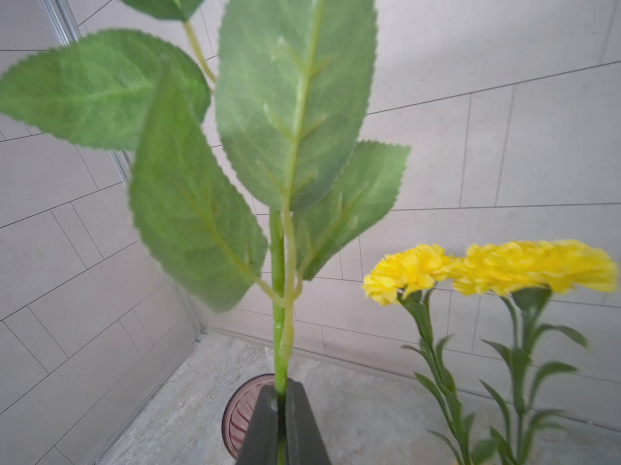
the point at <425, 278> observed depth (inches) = 7.7
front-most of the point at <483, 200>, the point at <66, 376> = point at <483, 200>
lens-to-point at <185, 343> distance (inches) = 28.4
